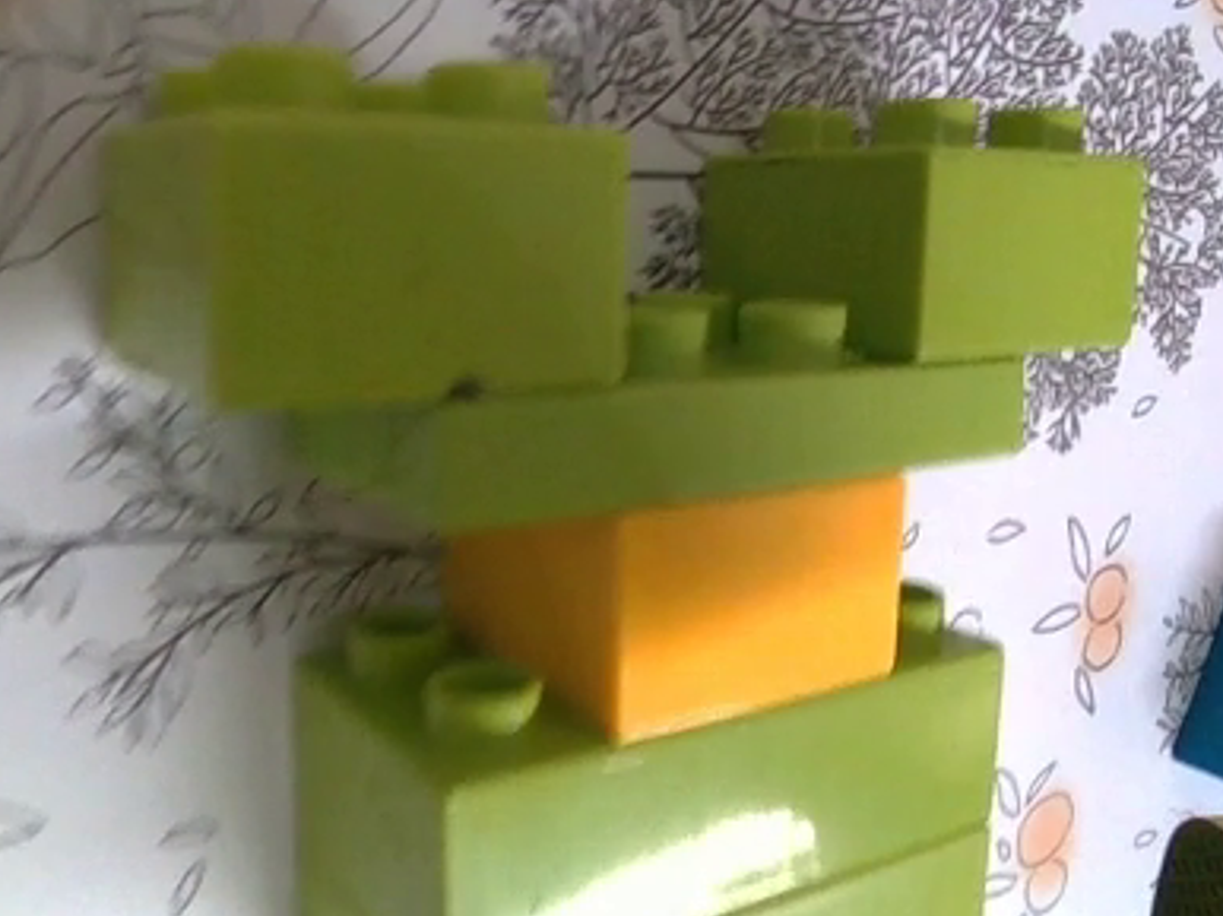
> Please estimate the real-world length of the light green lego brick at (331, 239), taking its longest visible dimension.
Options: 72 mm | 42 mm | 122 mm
42 mm
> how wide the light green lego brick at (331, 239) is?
22 mm.
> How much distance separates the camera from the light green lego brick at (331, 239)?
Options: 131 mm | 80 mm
80 mm
